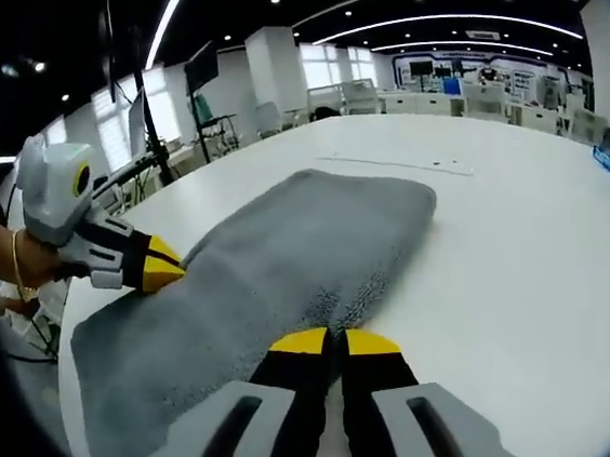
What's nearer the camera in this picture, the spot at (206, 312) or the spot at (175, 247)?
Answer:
the spot at (206, 312)
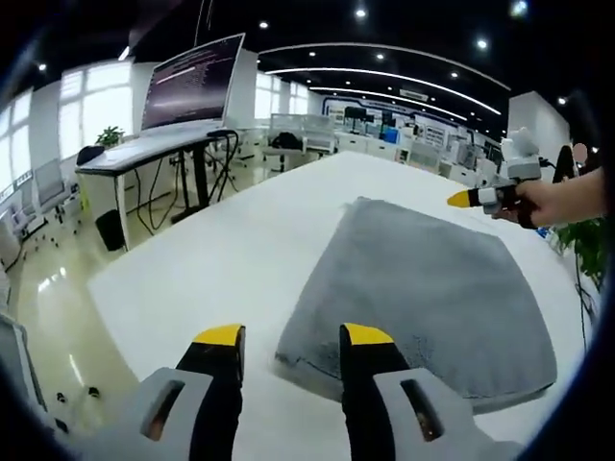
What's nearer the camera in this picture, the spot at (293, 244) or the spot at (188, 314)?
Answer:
the spot at (188, 314)
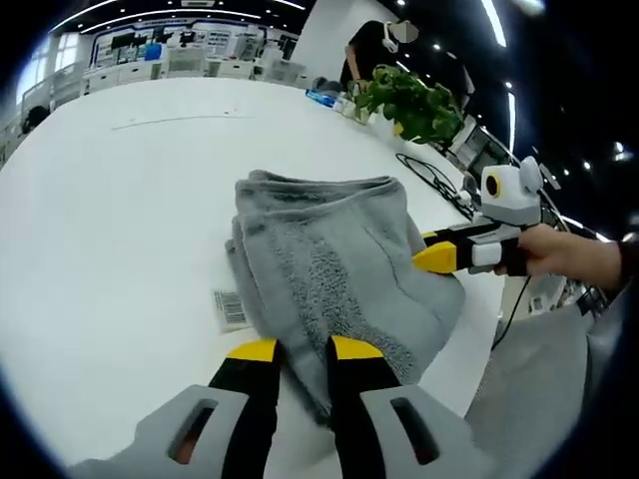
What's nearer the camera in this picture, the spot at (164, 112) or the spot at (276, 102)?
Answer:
the spot at (164, 112)
